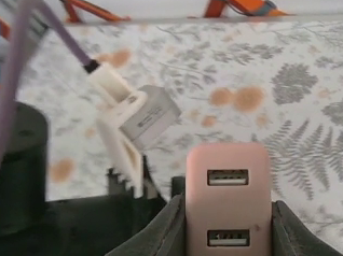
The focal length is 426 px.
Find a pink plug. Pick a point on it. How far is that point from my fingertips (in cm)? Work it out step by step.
Where the fingertips would meet: at (231, 209), depth ≈ 14.9 cm
Pink plug: at (229, 180), depth ≈ 12.5 cm
Ahead = object depth − fingertip depth = 12.5 − 14.9 = -2.4 cm
Right of the fingertips ≈ 0.0 cm
Down from the fingertips ≈ -1.1 cm
Distance = √(ahead² + right² + down²) = √((-2.4)² + 0.0² + (-1.1)²) = 2.6 cm
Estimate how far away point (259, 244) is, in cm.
12.3
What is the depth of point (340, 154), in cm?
45.4
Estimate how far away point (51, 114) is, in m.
0.69
